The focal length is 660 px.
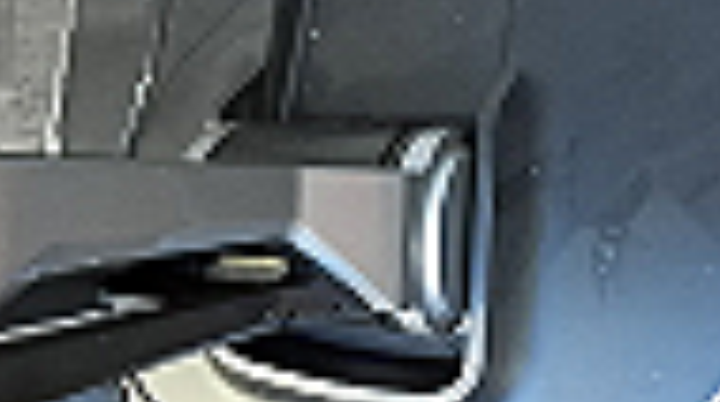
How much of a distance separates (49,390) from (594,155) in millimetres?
317

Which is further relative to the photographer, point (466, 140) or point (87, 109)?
point (87, 109)

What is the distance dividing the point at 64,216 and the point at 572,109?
311 millimetres

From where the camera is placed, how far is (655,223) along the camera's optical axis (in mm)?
377

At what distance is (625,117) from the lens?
15.41 inches

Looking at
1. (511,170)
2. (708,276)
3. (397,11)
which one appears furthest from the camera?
(397,11)

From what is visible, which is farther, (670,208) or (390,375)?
(390,375)

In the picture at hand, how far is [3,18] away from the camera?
1078 millimetres

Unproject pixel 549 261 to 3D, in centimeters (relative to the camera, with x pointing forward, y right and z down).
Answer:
(40.6, 11.9, 3.8)

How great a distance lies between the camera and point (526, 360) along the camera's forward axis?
0.407 metres

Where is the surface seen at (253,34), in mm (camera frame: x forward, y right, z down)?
(536, -83, -132)

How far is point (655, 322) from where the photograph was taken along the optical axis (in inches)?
14.68

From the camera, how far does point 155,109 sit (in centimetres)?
57.7

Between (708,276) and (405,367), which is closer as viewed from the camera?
(708,276)

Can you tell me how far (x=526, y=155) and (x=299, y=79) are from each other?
20.8 cm

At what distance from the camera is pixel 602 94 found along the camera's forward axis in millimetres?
400

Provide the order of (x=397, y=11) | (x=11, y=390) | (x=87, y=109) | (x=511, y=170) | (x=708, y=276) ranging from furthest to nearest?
(x=87, y=109)
(x=397, y=11)
(x=511, y=170)
(x=708, y=276)
(x=11, y=390)

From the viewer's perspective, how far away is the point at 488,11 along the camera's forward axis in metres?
0.472

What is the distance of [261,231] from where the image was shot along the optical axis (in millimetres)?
271

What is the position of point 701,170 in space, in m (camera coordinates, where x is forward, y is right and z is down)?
(0.367, 0.199, -0.018)

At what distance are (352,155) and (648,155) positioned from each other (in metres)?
0.177

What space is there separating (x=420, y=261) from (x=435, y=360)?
13.8 cm

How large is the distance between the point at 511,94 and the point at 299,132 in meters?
0.140
